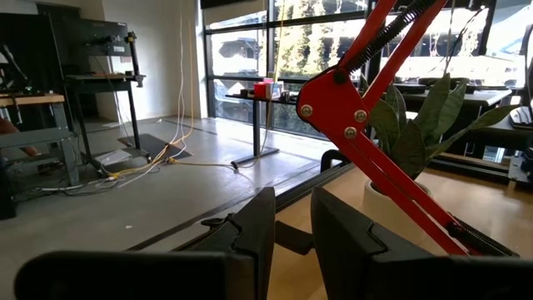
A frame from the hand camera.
Question: For the next grasp on the green potted plant at column 411, row 142, shift left or shift right? Return JSON.
Answer: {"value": "right"}

Question: 51 centimeters forward along the gripper axis — would that still leave it short of the green potted plant at column 411, row 142? Return JSON.
Answer: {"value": false}

